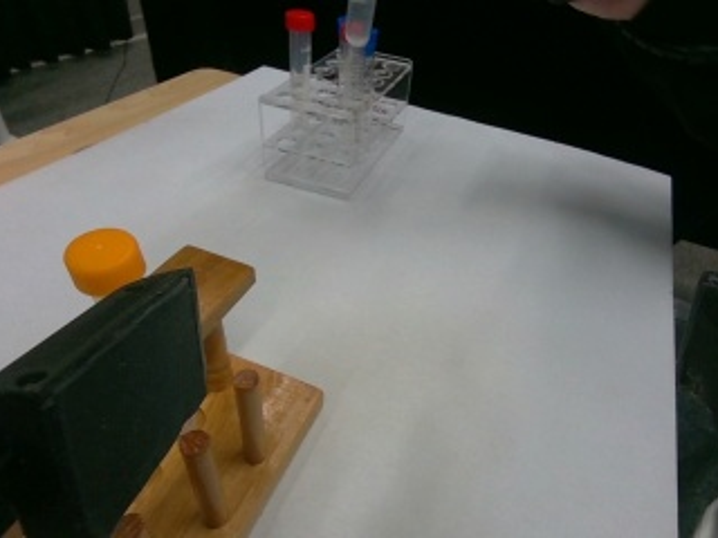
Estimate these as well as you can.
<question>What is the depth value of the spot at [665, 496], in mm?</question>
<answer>Close to 230mm.</answer>
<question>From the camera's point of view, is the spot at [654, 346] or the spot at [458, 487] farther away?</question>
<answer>That would be the spot at [654, 346].</answer>
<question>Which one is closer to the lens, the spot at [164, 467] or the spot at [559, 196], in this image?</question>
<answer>It's the spot at [164, 467].</answer>
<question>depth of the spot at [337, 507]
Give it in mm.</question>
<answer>That's 221mm.</answer>
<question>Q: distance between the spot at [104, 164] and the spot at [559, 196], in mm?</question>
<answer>Straight line: 404mm.</answer>
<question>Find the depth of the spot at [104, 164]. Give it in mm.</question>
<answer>Looks like 433mm.</answer>
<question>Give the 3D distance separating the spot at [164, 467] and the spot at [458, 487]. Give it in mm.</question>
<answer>I get 134mm.</answer>
